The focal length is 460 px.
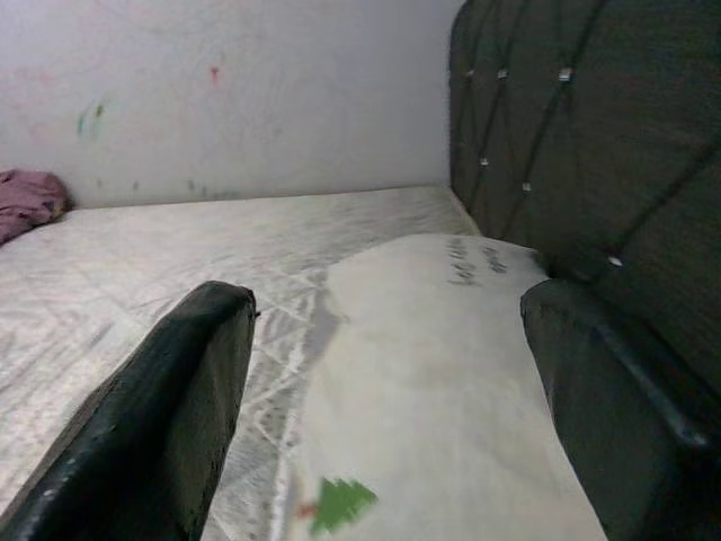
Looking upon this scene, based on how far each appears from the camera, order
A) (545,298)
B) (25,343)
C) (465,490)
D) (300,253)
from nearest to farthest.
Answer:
(545,298)
(465,490)
(25,343)
(300,253)

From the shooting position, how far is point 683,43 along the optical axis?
1.235 feet

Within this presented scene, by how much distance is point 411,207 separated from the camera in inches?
50.19

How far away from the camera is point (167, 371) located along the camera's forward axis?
6.5 centimetres

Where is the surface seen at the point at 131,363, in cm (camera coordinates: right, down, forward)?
(-3.4, 1.4, 6.6)

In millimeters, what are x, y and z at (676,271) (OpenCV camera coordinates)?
(265, 2, 391)

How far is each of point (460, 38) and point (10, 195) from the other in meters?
1.37

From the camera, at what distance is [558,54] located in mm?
604

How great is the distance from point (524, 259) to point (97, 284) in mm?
849

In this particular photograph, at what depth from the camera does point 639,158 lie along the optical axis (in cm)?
43.9

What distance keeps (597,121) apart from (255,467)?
539 mm

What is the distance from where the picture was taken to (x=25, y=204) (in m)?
1.33

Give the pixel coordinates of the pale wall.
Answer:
(224, 90)

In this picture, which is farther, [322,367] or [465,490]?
[322,367]

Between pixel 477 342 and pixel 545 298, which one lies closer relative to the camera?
pixel 545 298

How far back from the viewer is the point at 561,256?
2.046 ft

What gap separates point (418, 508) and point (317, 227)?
958 mm

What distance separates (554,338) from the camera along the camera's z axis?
3.63 inches
